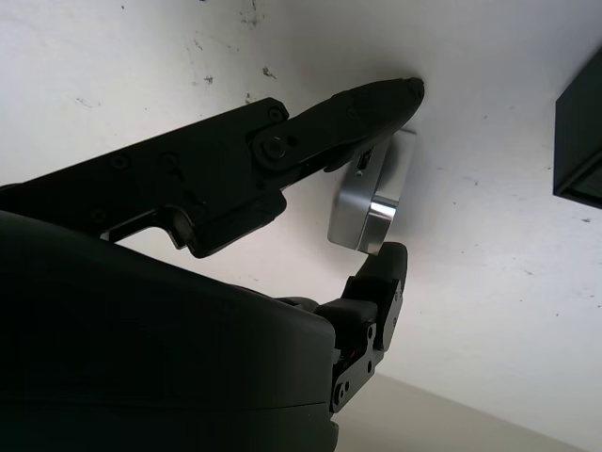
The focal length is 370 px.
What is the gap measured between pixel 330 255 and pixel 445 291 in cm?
8.4

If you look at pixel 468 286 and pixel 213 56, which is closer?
pixel 213 56

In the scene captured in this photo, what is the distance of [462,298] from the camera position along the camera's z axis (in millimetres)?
255

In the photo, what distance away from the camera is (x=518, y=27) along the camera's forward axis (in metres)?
0.100

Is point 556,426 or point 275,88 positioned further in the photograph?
point 556,426

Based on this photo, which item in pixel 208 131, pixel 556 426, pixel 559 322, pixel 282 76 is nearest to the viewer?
pixel 208 131

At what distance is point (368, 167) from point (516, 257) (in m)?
0.108

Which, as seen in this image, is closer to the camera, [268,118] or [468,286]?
[268,118]

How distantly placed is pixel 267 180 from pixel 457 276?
0.587ft

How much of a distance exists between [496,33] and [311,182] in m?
0.115

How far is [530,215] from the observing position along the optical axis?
160 mm

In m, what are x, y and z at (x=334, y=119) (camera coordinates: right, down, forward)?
(0.007, -0.029, 0.098)

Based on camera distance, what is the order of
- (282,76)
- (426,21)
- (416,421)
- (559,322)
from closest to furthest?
(426,21) < (282,76) < (559,322) < (416,421)

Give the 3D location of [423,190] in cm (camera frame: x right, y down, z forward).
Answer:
(5.3, -1.7, 17.2)

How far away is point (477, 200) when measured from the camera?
6.46 inches

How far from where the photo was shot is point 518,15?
0.098 m

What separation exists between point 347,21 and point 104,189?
0.090 metres

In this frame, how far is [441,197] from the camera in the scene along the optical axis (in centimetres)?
17.2

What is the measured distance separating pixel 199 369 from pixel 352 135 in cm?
6.9

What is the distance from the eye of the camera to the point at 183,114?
0.189 metres

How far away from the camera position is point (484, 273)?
0.706 ft

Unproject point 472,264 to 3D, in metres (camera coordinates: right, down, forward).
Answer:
(0.094, 0.021, 0.211)

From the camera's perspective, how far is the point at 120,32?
0.156m
